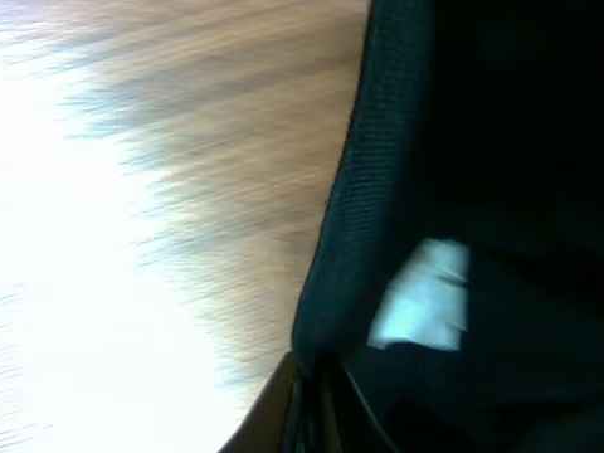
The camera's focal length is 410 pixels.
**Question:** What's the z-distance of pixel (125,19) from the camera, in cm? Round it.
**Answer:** 12 centimeters.

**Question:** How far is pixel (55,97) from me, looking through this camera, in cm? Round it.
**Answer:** 12 centimeters.

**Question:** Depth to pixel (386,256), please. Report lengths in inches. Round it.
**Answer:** 6 inches.

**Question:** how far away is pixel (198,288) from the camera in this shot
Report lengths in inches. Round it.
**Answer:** 6 inches.

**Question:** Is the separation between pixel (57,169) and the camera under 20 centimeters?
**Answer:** Yes.

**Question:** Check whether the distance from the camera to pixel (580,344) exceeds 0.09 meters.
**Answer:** Yes.

